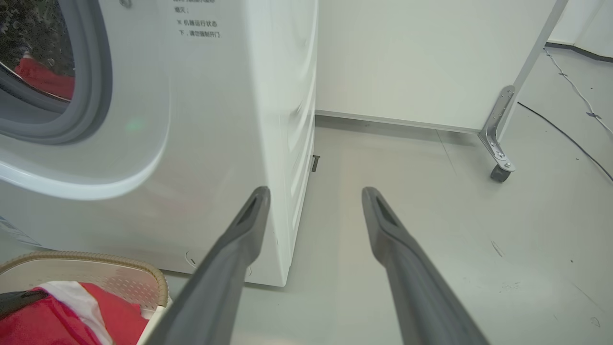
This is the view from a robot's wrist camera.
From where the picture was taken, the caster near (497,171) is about 26 inches away.
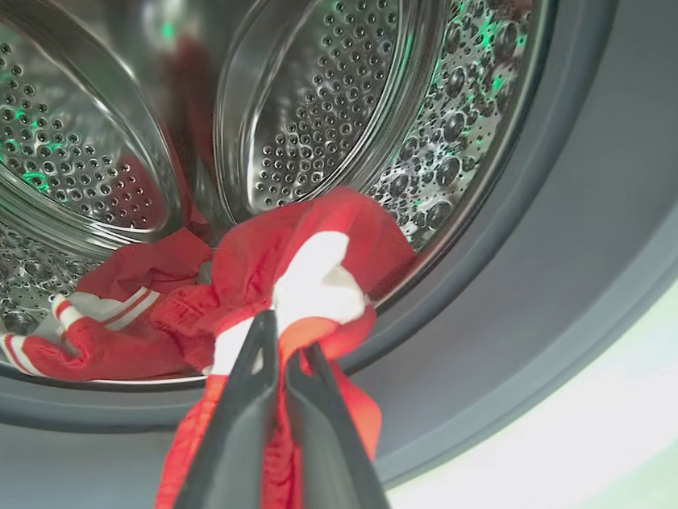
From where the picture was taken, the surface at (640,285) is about 4 inches away.
